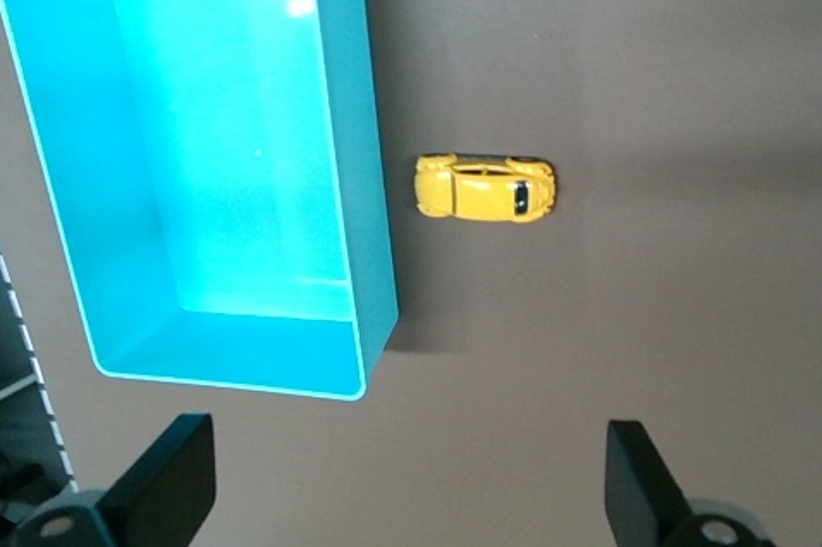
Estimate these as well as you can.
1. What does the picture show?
A yellow toy car sits beside an open blue plastic bin on a plain greyish-brown surface, with two dark gripper fingers at the bottom edge.
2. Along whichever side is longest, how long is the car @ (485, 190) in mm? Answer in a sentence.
It's about 106 millimeters long.
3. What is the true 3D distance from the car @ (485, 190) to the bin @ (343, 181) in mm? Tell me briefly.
Looks like 105 millimeters.
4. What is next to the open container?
A yellow toy car is next to the container.
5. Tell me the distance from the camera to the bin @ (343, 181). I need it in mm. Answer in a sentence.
It's 449 millimeters away.
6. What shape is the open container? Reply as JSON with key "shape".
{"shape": "rectangular"}
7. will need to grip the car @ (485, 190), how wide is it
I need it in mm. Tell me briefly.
Probably around 47 millimeters.
